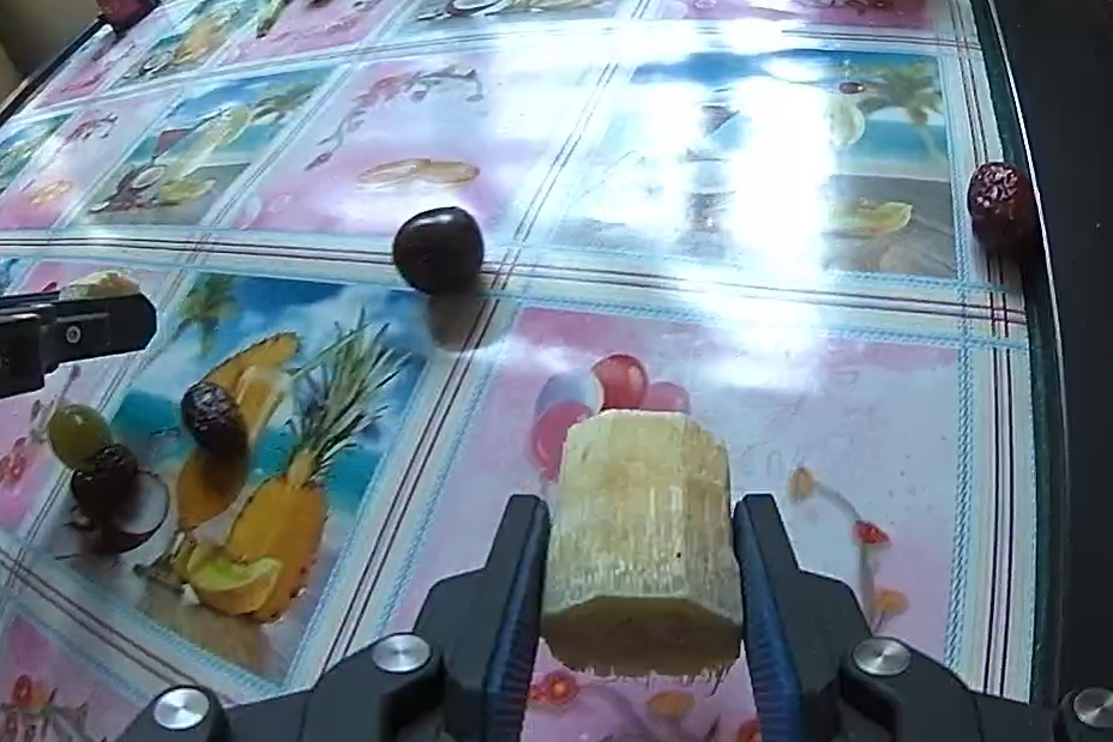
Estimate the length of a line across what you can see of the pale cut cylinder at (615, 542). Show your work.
Physical size ≈ 2.6 cm
Endpoints: (550, 541), (731, 545)
Size in the image = √((731 - 550)² + (545 - 541)²) = 181 px
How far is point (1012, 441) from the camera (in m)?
0.163
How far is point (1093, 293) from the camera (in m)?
0.174
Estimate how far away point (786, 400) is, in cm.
18.3
